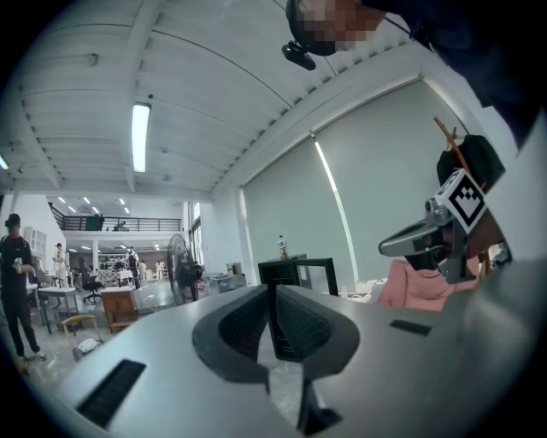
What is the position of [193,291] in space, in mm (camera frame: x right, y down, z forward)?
(-801, 724, 1072)

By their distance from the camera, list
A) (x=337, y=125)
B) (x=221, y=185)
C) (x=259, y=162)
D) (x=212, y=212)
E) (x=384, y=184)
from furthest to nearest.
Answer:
(x=212, y=212)
(x=221, y=185)
(x=259, y=162)
(x=337, y=125)
(x=384, y=184)

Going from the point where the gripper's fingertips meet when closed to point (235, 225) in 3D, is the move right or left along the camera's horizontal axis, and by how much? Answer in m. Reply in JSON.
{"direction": "left", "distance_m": 0.798}

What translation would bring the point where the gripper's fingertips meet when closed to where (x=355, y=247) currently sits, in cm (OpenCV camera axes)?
(90.5, 26.6, 117.4)

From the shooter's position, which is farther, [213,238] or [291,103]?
[213,238]

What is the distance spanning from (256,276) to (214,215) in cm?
204.6

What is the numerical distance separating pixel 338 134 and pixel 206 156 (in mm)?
2260

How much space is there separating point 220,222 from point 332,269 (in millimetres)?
3008

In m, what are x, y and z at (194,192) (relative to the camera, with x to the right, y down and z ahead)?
(-2.127, -0.732, 3.114)

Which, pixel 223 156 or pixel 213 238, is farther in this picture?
pixel 213 238

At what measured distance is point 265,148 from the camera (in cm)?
201.6

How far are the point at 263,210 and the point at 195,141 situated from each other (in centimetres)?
167.6

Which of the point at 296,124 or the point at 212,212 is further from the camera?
the point at 212,212

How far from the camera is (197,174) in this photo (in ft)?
8.502

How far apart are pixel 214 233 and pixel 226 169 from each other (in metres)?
1.778

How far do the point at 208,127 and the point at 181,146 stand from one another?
623mm

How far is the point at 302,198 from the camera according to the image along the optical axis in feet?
5.845

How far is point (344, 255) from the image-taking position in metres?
1.357

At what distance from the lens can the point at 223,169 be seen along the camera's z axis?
268.0cm

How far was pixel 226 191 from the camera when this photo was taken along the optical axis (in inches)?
115.78

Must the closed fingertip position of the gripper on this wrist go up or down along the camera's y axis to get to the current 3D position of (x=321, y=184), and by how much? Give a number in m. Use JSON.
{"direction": "up", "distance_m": 0.506}

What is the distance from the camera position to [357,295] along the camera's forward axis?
1.215 metres

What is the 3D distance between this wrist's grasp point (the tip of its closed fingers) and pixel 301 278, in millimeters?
947

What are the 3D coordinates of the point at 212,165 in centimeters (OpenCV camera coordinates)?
(-128.2, -112.9, 244.3)

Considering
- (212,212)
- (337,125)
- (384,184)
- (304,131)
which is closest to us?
(384,184)

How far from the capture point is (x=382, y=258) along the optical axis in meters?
1.074

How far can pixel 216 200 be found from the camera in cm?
335.8
